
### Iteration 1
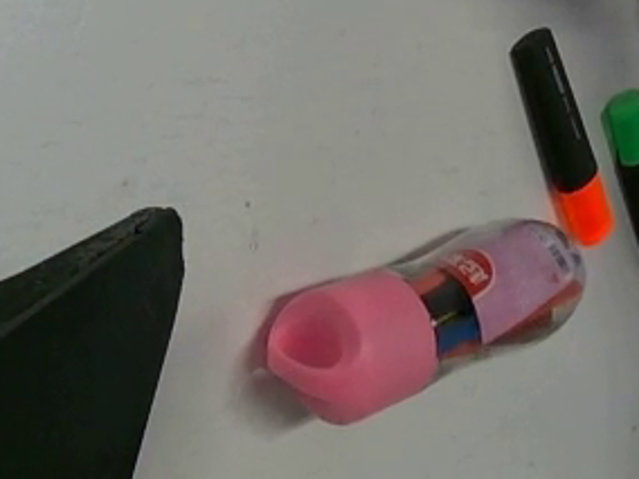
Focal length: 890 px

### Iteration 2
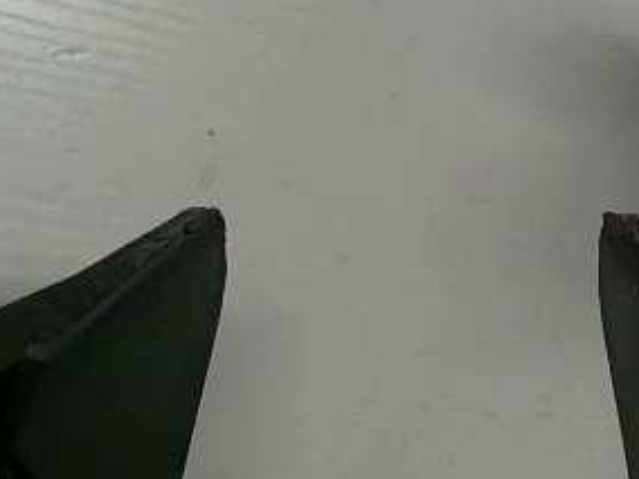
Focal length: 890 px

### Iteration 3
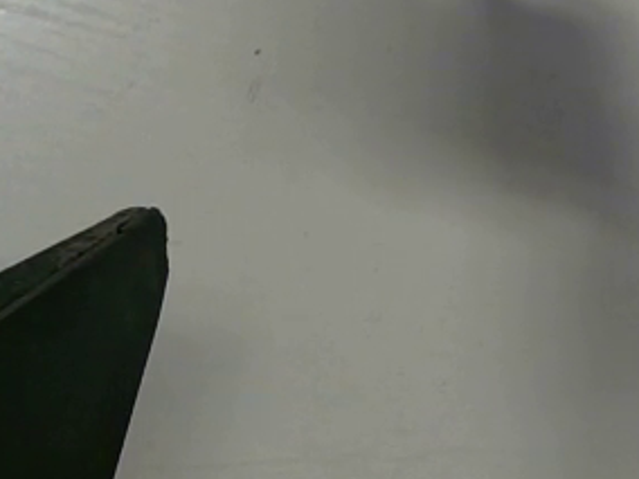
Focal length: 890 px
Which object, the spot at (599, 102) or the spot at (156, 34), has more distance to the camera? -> the spot at (599, 102)
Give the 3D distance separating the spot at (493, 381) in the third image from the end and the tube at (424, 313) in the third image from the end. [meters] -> approximately 0.115 m
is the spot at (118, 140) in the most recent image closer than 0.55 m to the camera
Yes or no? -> yes
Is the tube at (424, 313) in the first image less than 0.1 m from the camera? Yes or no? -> no
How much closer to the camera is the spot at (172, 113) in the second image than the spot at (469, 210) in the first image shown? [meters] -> 0.118 m
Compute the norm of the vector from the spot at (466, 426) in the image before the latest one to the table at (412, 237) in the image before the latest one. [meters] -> approximately 0.074 m
